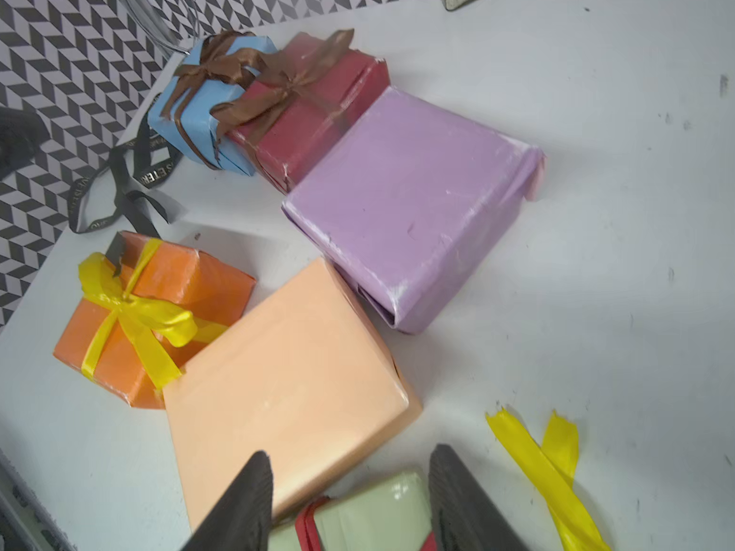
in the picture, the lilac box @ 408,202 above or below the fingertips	Above.
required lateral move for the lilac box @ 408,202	Right.
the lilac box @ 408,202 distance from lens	9in.
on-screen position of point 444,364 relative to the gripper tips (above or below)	Above.
